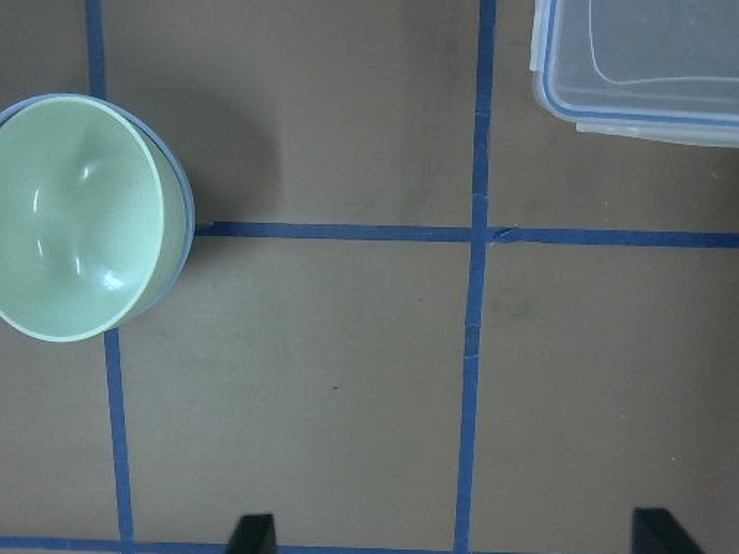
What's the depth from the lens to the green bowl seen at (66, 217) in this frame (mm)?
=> 444 mm
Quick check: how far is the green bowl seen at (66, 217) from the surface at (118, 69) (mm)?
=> 99 mm
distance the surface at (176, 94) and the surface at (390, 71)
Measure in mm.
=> 136 mm
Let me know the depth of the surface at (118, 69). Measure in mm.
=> 435 mm
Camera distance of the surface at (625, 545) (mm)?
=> 477 mm
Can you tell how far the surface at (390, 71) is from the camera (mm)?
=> 422 mm
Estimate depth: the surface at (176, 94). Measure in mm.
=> 436 mm
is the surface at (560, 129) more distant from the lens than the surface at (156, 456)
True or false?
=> false
